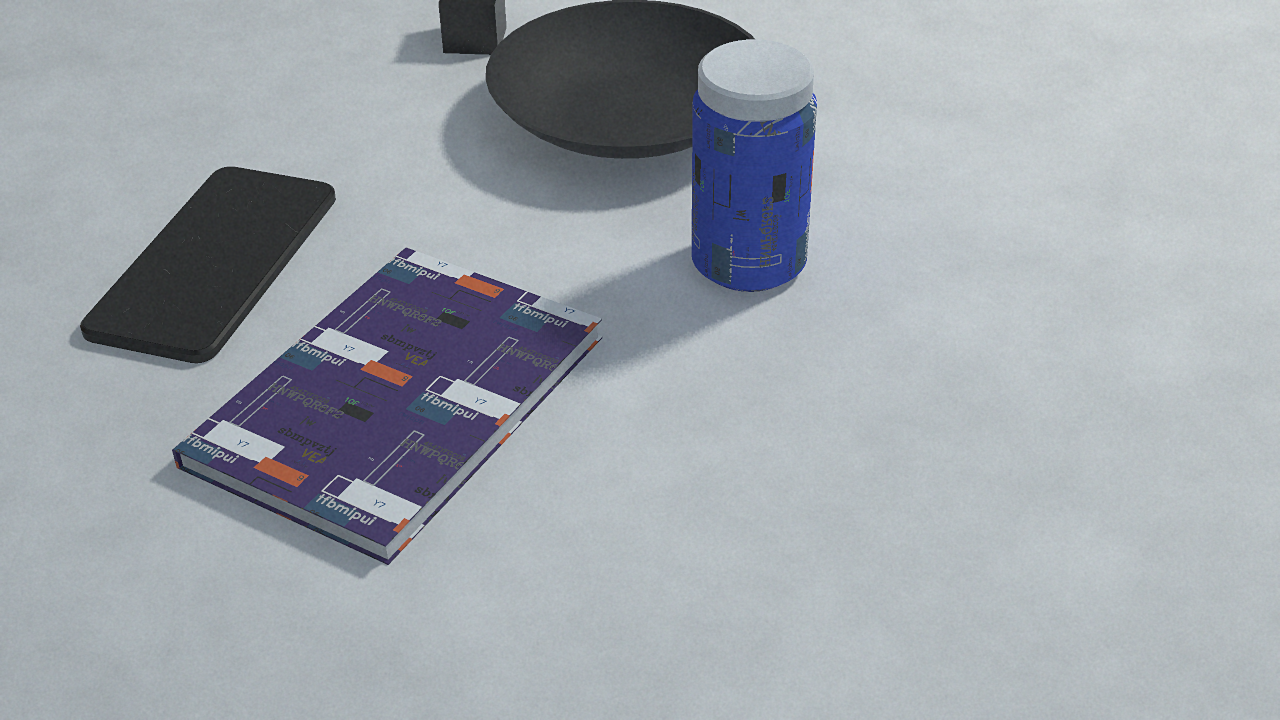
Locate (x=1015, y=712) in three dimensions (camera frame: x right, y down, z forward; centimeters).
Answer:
(15.0, 14.1, 67.2)

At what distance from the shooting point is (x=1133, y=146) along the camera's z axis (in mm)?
982

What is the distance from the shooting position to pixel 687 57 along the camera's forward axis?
104.3 centimetres

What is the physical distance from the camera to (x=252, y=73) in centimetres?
105.8

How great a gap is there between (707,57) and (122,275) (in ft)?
1.080

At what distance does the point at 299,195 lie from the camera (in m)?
0.940

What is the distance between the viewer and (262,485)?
2.486 ft

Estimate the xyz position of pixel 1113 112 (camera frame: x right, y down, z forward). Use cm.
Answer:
(28.5, -14.9, 101.1)

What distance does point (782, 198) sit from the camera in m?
0.840

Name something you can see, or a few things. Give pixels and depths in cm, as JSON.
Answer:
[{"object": "jar", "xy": [752, 164], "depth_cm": 82.3}, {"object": "cube", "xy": [472, 25], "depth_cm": 106.0}]

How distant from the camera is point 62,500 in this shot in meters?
0.770

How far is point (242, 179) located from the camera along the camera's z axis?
953mm

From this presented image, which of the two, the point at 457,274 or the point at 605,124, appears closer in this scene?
the point at 457,274

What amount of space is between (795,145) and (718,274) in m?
0.086

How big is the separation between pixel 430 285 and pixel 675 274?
13.0 cm

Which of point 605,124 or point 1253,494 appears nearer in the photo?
point 1253,494

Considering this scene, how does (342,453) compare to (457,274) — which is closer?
(342,453)

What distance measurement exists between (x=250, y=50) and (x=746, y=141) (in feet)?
1.356
